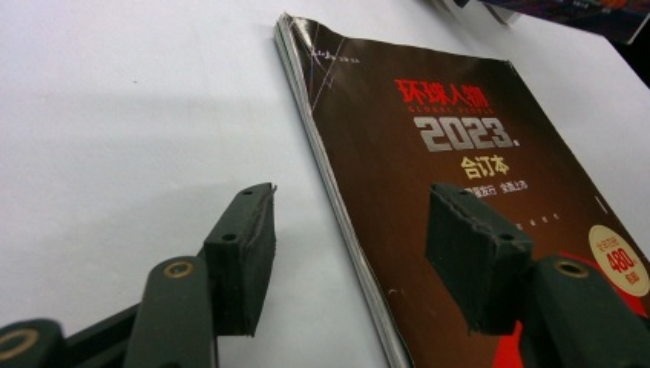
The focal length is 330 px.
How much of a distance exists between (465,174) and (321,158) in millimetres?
88

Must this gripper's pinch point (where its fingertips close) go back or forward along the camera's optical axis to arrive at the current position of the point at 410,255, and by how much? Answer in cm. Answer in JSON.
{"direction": "forward", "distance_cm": 2.7}

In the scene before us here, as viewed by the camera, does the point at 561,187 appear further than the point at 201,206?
Yes

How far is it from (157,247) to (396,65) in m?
0.167

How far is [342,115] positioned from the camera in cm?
16.2

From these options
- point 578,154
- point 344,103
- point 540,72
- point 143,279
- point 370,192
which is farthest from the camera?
point 540,72

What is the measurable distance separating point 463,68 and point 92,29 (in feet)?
0.729

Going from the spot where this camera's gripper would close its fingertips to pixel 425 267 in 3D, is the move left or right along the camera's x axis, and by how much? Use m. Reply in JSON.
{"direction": "right", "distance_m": 0.033}

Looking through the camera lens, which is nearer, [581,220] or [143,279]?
[143,279]

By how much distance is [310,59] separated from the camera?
167mm

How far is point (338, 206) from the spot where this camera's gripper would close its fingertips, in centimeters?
2.4

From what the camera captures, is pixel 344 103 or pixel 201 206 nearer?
pixel 201 206

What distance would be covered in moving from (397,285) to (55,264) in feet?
0.367

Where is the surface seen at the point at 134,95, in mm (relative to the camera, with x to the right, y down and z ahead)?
(-74, -34, 129)

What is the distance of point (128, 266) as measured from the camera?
101 millimetres

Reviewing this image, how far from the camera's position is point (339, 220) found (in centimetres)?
13.6

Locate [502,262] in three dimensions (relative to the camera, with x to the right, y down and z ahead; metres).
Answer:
(0.037, 0.016, 0.068)

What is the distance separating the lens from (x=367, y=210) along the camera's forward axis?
0.141 metres

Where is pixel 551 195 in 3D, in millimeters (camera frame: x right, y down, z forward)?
(142, 7, 208)

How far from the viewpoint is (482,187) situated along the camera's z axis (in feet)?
0.601

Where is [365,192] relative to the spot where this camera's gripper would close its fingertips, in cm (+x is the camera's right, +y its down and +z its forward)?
(0.8, -0.4, 3.2)

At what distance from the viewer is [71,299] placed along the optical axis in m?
0.091

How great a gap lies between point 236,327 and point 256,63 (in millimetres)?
131

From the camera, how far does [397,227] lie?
0.473 feet

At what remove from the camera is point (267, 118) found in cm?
15.0

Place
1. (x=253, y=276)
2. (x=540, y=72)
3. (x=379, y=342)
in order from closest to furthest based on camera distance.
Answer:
(x=253, y=276) → (x=379, y=342) → (x=540, y=72)

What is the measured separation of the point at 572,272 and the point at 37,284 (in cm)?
12.9
